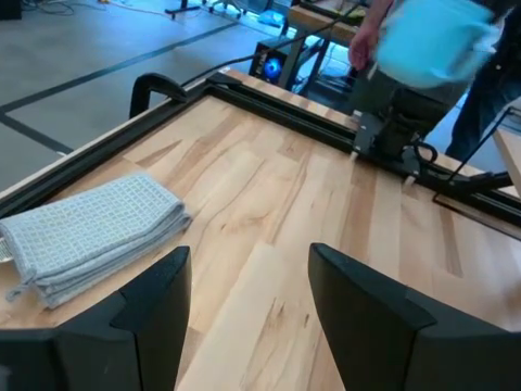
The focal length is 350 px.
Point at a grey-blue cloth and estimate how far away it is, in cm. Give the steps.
Pixel: (76, 238)
Opposite edges: (16, 267), (183, 209)
Size in pixels = √((183 - 16)² + (267 - 209)²) = 177 px
Actual size ≈ 16.9 cm
Depth = focal length × actual size / size in pixels = 350 × 16.9 / 177 = 33.4 cm
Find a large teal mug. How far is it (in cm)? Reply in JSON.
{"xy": [433, 53], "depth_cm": 41.1}
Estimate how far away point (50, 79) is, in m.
2.383
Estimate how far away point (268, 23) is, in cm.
474.8
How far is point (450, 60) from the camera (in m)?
0.408
